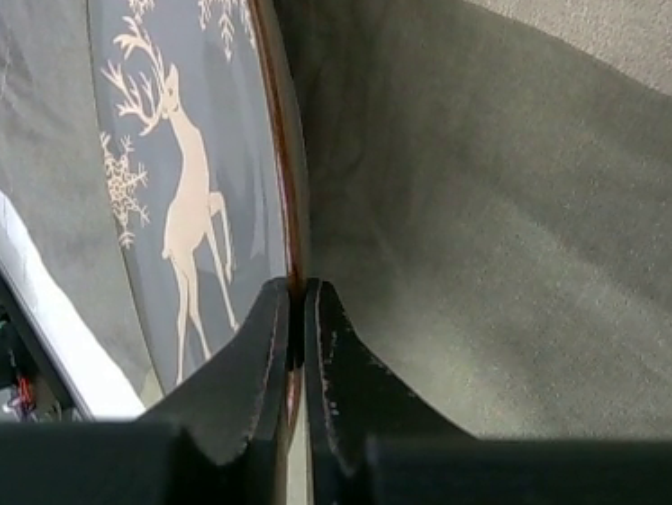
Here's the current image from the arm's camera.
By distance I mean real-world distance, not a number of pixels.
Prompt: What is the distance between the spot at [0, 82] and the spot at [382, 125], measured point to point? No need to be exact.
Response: about 12 inches

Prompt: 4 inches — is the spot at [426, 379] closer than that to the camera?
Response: no

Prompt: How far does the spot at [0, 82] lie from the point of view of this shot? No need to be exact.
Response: about 16 inches

